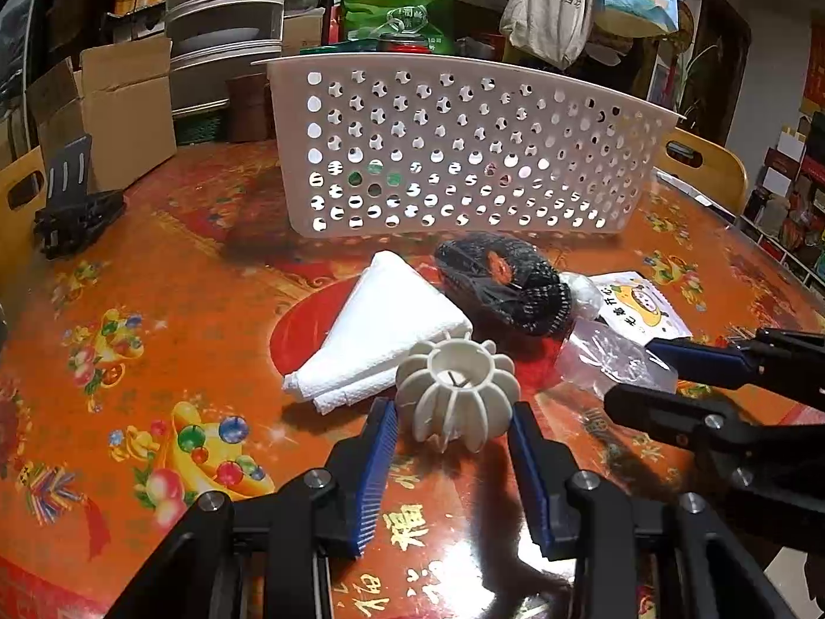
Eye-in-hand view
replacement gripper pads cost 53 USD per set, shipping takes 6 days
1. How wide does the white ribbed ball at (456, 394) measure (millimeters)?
40
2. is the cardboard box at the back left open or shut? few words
open, flaps up
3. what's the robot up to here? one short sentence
A gripper is holding or about to grab a pale ribbed object on the table.
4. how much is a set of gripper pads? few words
53 USD
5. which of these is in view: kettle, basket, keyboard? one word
basket
